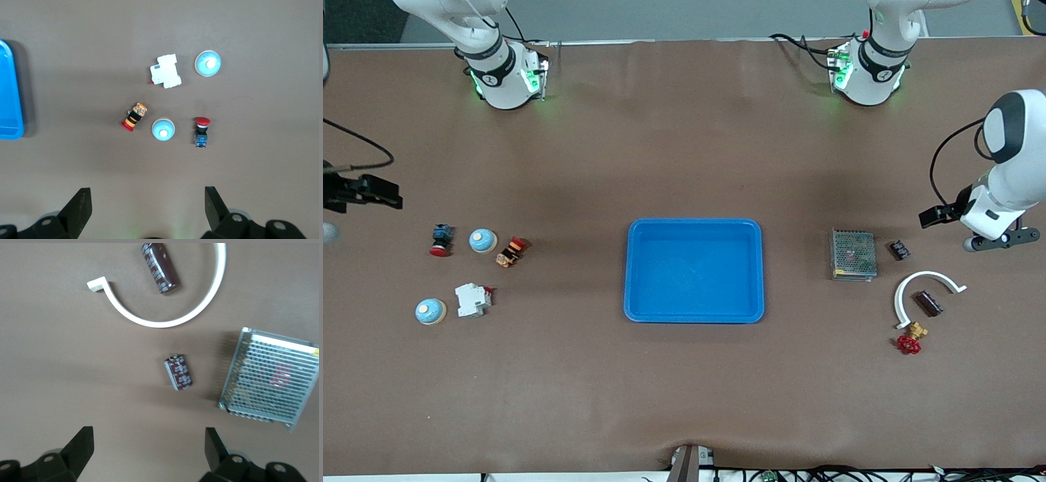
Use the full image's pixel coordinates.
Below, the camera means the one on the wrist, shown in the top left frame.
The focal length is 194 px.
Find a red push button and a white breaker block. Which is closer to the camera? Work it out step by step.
Red push button: at (201, 131), depth ≈ 51.8 cm
White breaker block: at (165, 71), depth ≈ 46.8 cm
Comparison: 46.8 < 51.8
Closer to the camera: white breaker block
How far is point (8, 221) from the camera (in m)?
0.663
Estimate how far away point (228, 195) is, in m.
0.619
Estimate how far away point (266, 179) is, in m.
0.599
